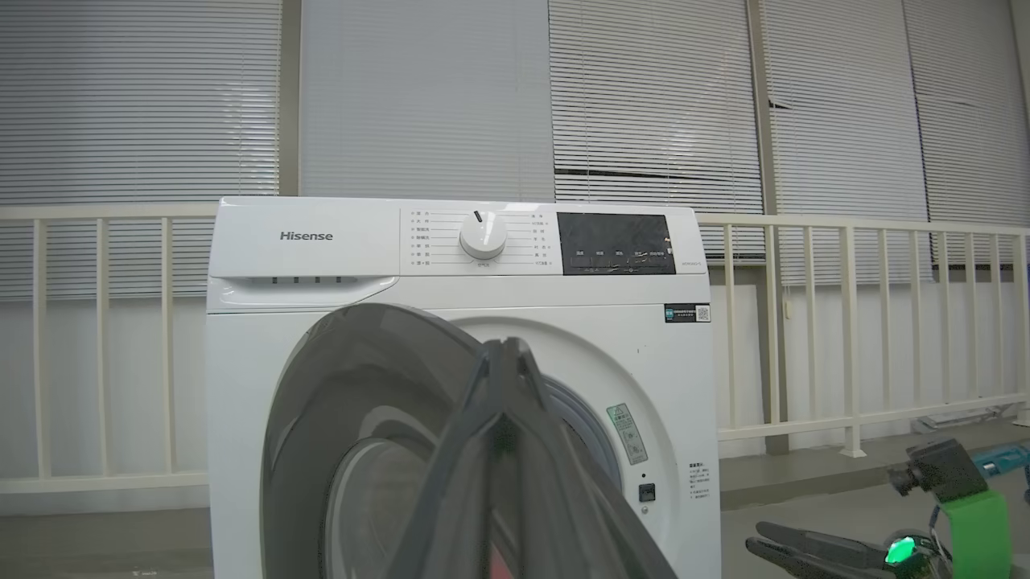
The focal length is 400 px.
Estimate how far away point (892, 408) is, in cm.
140.1
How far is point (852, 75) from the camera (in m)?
1.368
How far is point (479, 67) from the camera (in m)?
1.138
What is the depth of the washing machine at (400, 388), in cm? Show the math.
True span ≈ 54.3 cm
Endpoints: (207, 388), (714, 388)
Apparent span = 714 − 207 = 507 px
Distance = focal length × true span ÷ apparent span = 400 × 54.3 ÷ 507 = 42.8 cm
